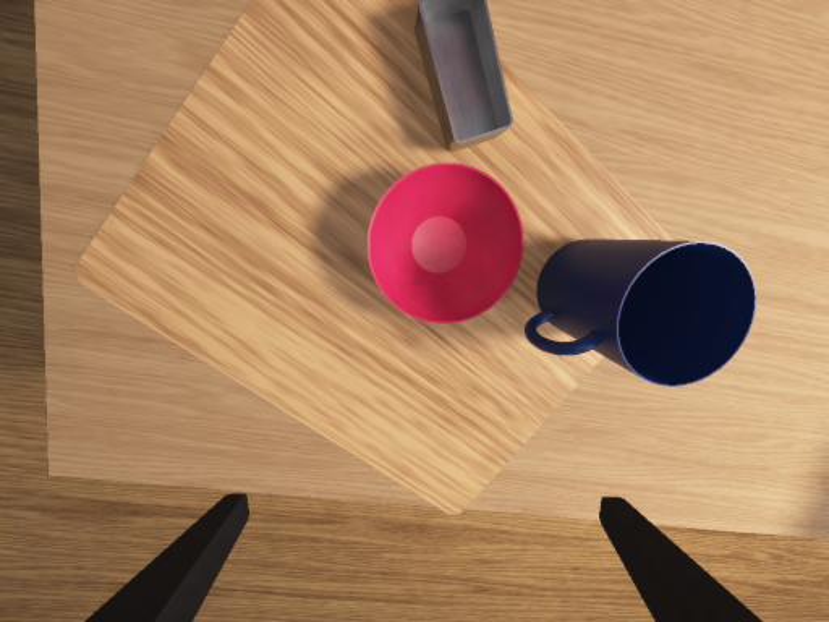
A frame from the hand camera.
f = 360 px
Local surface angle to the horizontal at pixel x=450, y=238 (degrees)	0
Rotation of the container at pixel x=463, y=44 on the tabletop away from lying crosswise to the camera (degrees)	72
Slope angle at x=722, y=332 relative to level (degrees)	90
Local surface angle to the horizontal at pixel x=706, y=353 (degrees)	90
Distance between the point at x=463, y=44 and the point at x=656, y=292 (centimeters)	25.7
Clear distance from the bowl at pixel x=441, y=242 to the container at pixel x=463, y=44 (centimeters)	1.7
